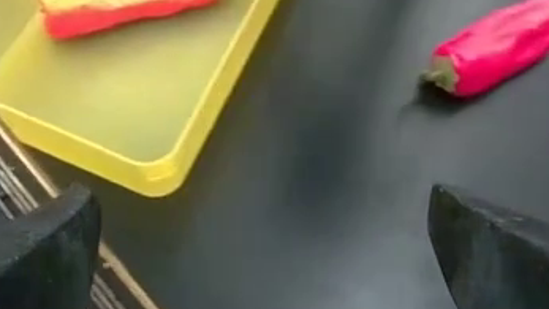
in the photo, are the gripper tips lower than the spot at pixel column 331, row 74 Yes.
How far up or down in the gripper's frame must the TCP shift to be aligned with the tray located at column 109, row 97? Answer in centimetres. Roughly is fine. Down 6 centimetres.
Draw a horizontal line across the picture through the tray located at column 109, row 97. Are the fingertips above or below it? Below.
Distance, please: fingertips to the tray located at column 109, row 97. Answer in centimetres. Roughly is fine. About 27 centimetres.
